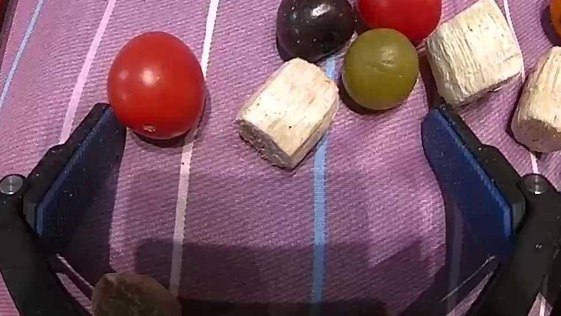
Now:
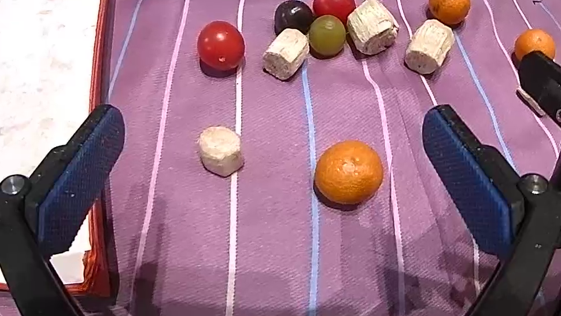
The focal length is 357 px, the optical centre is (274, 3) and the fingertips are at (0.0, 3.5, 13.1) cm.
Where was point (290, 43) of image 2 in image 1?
[296, 103]
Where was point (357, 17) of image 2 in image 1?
[460, 38]
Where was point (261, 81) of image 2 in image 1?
[232, 166]
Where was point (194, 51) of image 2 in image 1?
[107, 91]
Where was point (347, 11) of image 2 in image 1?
[429, 22]
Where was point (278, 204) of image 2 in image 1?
out of view
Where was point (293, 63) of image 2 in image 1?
[297, 151]
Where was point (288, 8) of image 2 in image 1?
[306, 4]
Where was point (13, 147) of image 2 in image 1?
out of view
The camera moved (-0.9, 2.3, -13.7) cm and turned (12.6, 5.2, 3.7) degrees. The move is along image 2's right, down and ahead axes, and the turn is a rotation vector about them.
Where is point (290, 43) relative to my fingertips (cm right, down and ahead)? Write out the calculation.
Same point in image 1: (296, 103)
Lens distortion: small
With the camera's turn undone = (296, 103) rotated by (-12.6, -5.2, -3.7) degrees = (274, 194)
Disparity in y = 194 − 43 = 151 px
Pixels from centre = 194 − 3 = 191 px
Depth = (focal length × move down − pixels from centre × move ahead) / disparity = (357 × 2.3 − 191 × (-13.7)) / 151 = (821.1 − (-2616.7)) / 151 = 3437.8 / 151 = 22.8 cm
Right of the camera = (x − centre x) × depth / focal length = (290 − 274) × 22.8 / 357 = 1.0 cm
Down from the camera = (y − centre y) × depth / focal length = (43 − 3) × 22.8 / 357 = 2.6 cm
From the fingertips = (right, down, depth) − fingertips = (1.0, 2.6, 22.8) − (0.0, 3.5, 13.1) = (1.0, -0.9, 9.7) cm
Between the fingers? no
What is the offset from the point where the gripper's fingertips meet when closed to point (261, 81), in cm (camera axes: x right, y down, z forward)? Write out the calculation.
Same point in image 1: (232, 166)
Lens distortion: large, but it has little effect on this depth
With the camera's turn undone = (232, 166) rotated by (-12.6, -5.2, -3.7) degrees = (205, 281)
Disparity in y = 281 − 81 = 200 px
Pixels from centre = 281 − 3 = 278 px
Depth = (focal length × move down − pixels from centre × move ahead) / disparity = (357 × 2.3 − 278 × (-13.7)) / 200 = (821.1 − (-3808.6)) / 200 = 4629.7 / 200 = 23.1 cm
Right of the camera ≈ -0.9 cm
Down from the camera ≈ 5.2 cm
From the fingertips = (right, down, depth) − fingertips = (-0.9, 5.2, 23.1) − (0.0, 3.5, 13.1) = (-0.9, 1.7, 10.0) cm
Between the fingers? no
